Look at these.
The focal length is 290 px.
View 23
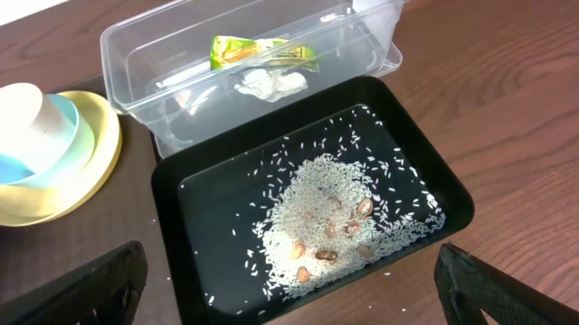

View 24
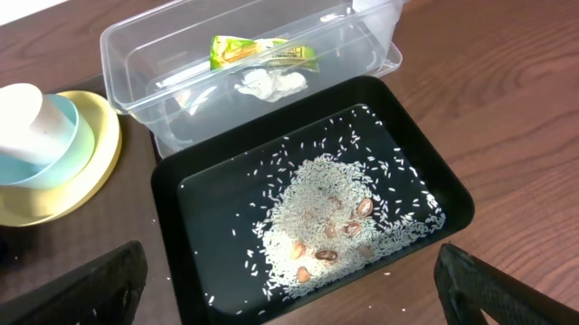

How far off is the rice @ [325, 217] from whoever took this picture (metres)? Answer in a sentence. It's about 0.295 m away.
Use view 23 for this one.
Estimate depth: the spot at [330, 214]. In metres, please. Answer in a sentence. The camera is 0.296 m from the spot at [330, 214].
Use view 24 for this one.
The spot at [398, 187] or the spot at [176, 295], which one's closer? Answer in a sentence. That's the spot at [176, 295].
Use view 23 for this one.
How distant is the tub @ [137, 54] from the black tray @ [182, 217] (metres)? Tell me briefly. Just about 0.195 m.
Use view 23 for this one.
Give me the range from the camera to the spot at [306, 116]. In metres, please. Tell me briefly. Depth: 0.336 m.
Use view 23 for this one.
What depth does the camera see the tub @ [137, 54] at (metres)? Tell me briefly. About 0.338 m from the camera.
